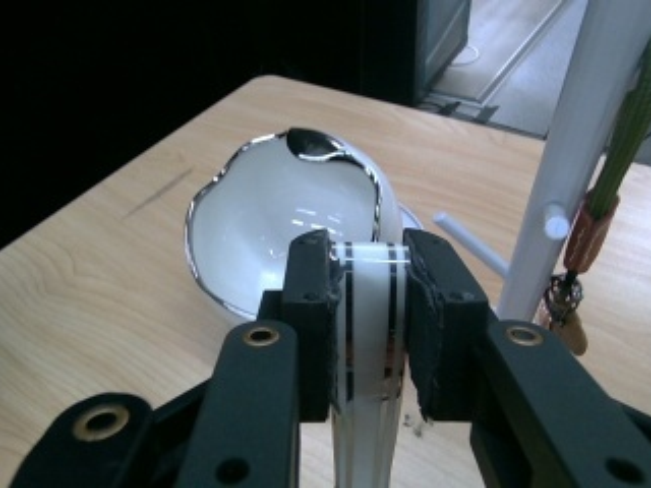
Going straight from the bowl at column 281, row 228 to the point at column 324, row 72 covers 1244 mm.
The bowl at column 281, row 228 is at a depth of 319 mm.
Of the point at column 133, row 407 and the point at column 348, row 192, the one nearer the lens is the point at column 133, row 407.
Of the two, the point at column 304, row 157 and the point at column 328, row 208, the one nearest the camera is the point at column 304, row 157.
Between the point at column 324, row 72 and the point at column 399, row 265, the one closer to the camera is the point at column 399, row 265.
